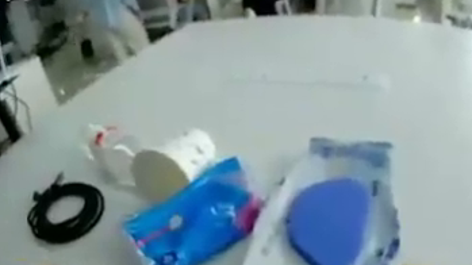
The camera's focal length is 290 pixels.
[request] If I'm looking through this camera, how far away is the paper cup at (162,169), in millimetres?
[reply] 269 millimetres
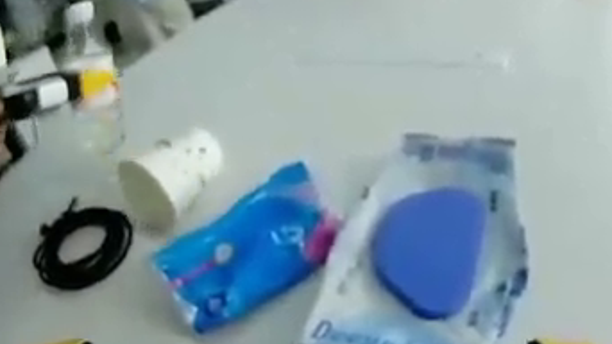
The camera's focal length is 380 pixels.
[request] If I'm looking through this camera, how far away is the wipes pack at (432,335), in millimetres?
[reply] 191 millimetres
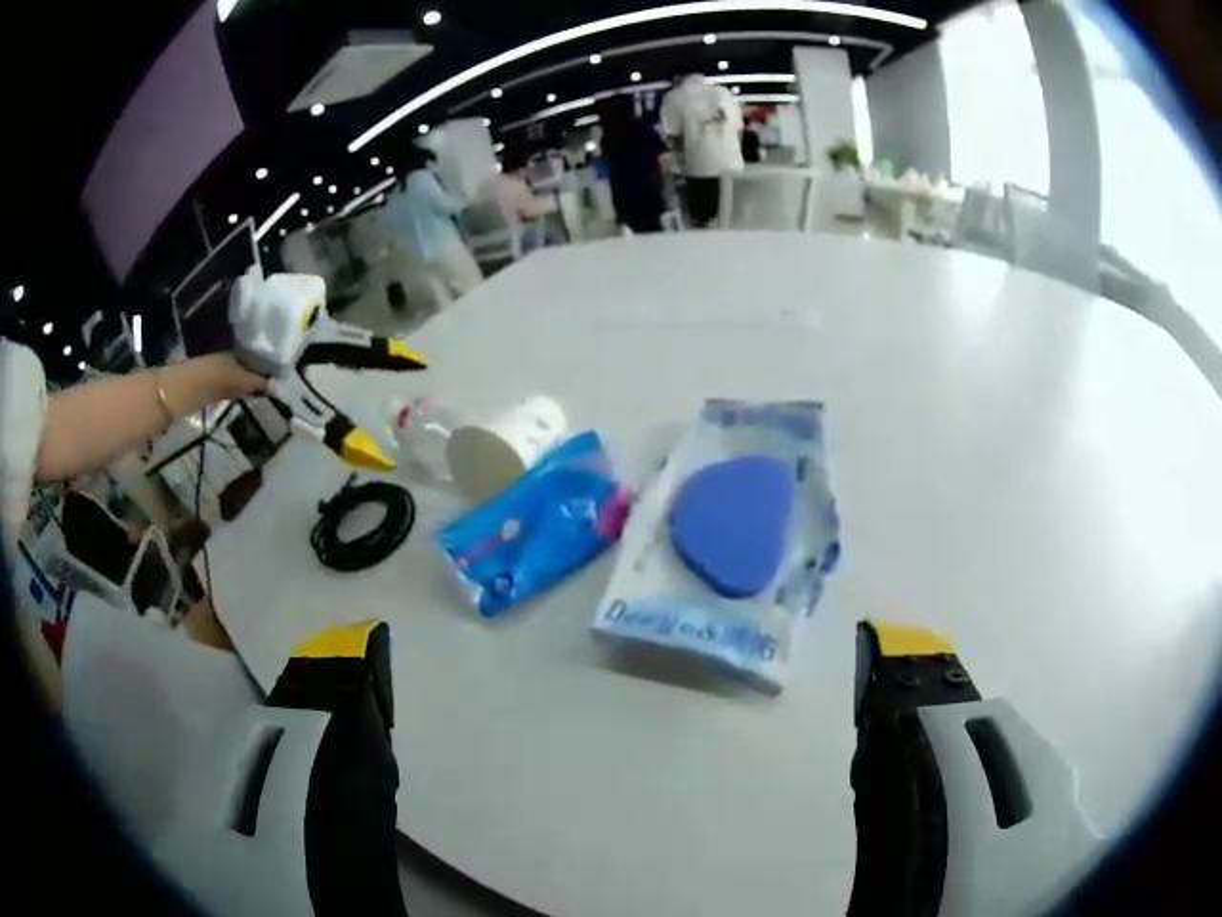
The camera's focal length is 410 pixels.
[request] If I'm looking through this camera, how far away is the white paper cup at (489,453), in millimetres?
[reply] 259 millimetres
